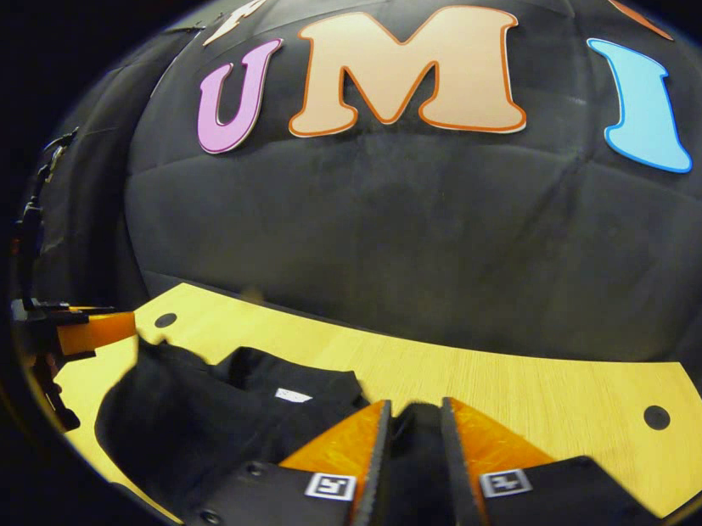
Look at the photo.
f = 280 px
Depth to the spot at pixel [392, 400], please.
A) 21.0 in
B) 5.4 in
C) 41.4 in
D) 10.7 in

D

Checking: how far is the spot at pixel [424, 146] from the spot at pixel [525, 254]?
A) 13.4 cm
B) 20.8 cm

B

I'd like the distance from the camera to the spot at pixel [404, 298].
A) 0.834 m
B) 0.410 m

B

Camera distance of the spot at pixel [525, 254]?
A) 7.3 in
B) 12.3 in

B

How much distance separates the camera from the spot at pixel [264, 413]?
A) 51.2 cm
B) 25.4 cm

B

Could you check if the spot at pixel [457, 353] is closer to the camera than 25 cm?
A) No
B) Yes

A

